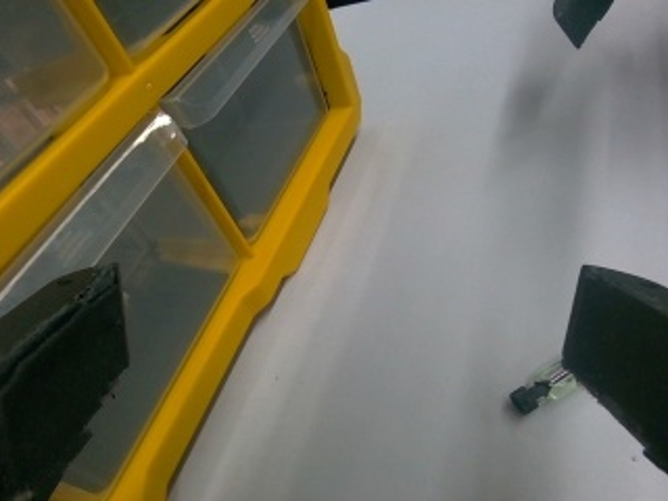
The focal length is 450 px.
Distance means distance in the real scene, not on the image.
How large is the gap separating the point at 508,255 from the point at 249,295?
11.6 cm

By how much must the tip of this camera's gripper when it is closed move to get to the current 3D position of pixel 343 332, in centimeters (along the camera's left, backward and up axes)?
(-0.2, -8.8, -2.9)

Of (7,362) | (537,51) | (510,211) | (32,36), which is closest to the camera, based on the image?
(7,362)

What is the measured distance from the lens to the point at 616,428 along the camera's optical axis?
0.149m

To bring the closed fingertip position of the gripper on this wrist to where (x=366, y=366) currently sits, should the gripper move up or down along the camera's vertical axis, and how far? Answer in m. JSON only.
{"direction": "down", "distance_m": 0.040}

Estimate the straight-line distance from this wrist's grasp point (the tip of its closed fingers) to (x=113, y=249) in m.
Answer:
0.083

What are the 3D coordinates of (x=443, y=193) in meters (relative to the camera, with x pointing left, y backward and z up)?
(-0.057, -0.241, 0.030)

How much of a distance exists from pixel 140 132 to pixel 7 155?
0.135 feet

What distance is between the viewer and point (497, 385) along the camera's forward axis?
0.552ft

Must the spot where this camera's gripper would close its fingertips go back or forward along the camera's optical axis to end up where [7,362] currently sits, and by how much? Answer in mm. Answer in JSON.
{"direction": "back", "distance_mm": 59}

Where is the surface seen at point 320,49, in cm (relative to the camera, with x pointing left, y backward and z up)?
(0.8, -25.7, 11.4)

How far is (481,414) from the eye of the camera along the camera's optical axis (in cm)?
16.3

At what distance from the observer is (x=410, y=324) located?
0.641 ft

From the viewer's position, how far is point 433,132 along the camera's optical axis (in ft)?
0.911

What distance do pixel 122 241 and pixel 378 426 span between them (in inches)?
4.50

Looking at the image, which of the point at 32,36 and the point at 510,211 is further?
the point at 510,211

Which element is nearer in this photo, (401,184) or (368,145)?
(401,184)

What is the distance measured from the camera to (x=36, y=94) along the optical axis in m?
0.124

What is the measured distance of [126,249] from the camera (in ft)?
0.499

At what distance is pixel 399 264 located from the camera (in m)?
0.219

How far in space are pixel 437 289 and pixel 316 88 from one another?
0.464ft

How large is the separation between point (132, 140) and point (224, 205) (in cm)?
5.6

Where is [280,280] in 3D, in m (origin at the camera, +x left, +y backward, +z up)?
(0.026, -0.220, -0.015)

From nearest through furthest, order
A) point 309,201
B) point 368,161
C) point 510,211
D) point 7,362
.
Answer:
point 7,362 → point 510,211 → point 309,201 → point 368,161

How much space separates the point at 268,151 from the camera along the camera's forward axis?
0.226m

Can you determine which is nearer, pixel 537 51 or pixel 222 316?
pixel 222 316

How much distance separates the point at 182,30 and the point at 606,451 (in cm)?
20.3
